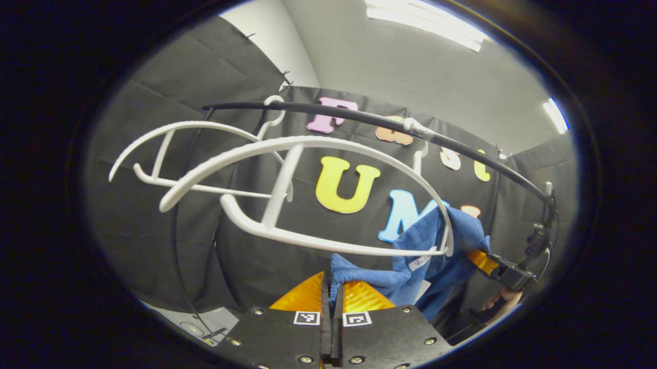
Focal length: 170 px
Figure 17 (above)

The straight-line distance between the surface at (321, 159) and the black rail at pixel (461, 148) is 80 centimetres.
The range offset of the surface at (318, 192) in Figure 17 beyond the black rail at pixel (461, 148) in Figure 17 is 71 centimetres.
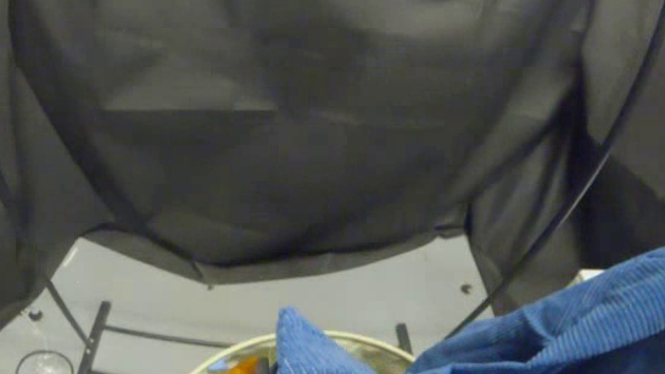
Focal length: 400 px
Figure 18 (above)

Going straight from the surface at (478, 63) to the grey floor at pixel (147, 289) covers 117 centimetres.
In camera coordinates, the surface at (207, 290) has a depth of 104 centimetres.
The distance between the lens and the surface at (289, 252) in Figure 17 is 75 centimetres.
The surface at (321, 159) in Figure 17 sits 93 centimetres from the camera.
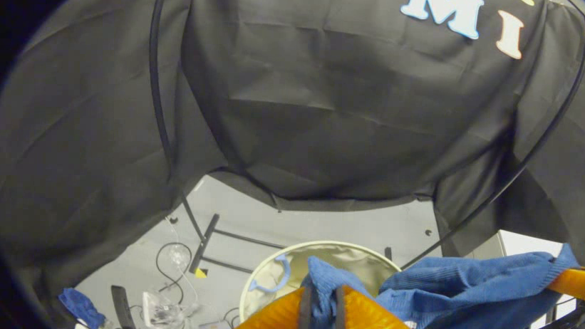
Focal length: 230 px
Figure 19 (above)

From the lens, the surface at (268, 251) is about 91 centimetres away.
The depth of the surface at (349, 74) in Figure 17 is 214 centimetres.
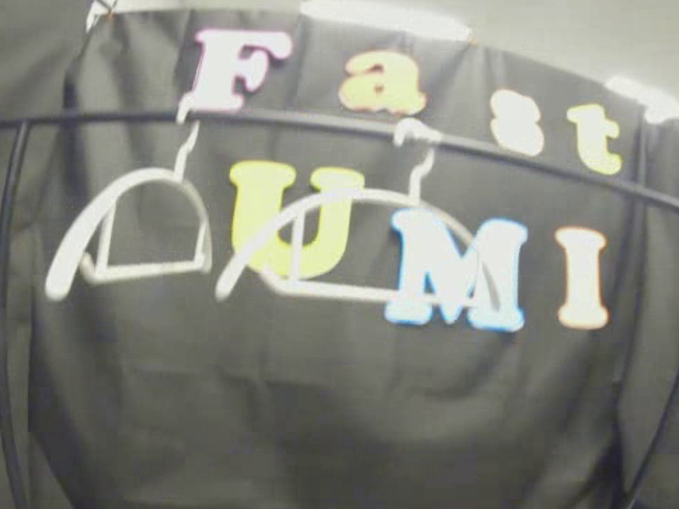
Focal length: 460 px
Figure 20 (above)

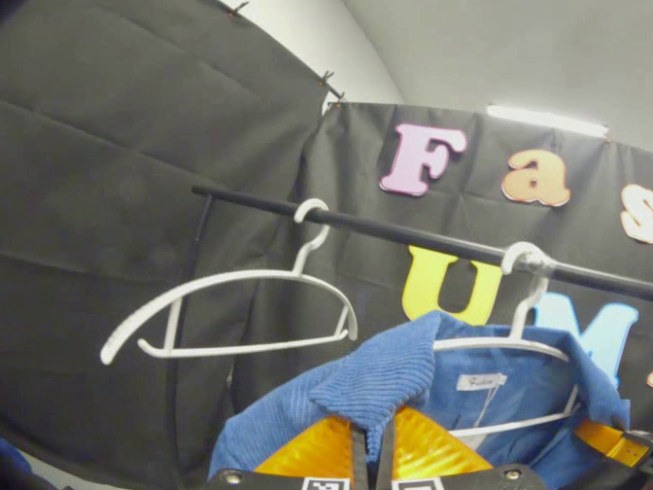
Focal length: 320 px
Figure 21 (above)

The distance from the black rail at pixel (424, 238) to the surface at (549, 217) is 84 centimetres.
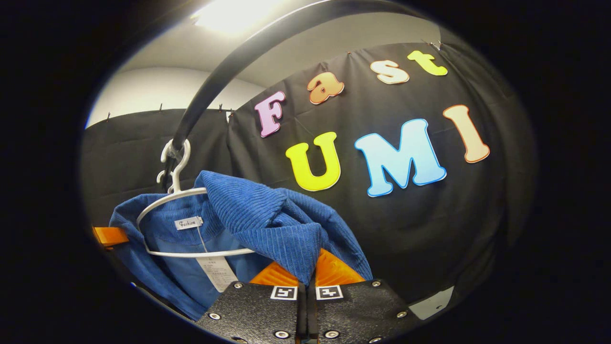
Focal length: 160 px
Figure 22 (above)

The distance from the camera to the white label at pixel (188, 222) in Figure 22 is 16 centimetres.
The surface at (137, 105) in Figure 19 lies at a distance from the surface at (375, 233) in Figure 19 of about 128 centimetres.
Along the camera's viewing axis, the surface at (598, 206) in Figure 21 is 73 centimetres out.
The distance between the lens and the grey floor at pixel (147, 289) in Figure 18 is 98 centimetres.
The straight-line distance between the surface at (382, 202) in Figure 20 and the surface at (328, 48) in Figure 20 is 56 centimetres.
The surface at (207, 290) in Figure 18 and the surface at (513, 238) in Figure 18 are 111 centimetres apart.
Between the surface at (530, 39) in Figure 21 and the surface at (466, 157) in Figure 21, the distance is 175 centimetres.
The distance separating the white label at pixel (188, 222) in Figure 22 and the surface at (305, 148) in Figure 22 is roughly 80 centimetres.
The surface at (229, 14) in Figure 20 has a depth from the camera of 117 centimetres.
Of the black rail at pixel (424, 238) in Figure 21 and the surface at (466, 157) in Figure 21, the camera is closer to the black rail at pixel (424, 238) in Figure 21.
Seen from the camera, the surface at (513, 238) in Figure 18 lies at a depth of 138 centimetres.
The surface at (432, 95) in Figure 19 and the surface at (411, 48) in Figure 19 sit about 25 centimetres from each other.
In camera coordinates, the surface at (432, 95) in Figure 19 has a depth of 78 centimetres.
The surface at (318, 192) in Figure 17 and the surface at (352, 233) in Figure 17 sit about 31 centimetres from each other.
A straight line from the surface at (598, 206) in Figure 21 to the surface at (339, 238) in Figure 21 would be 92 centimetres long.
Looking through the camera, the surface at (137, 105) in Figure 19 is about 72 centimetres away.
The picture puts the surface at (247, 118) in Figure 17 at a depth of 88 centimetres.
